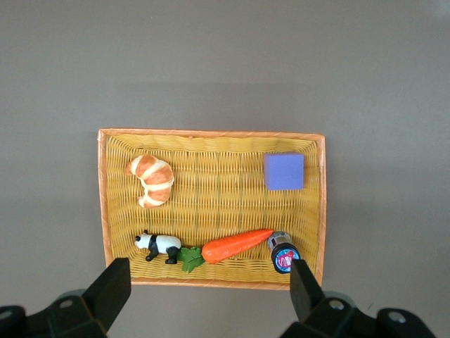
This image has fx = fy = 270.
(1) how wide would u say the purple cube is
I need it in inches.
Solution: 2.7
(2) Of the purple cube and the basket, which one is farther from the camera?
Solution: basket
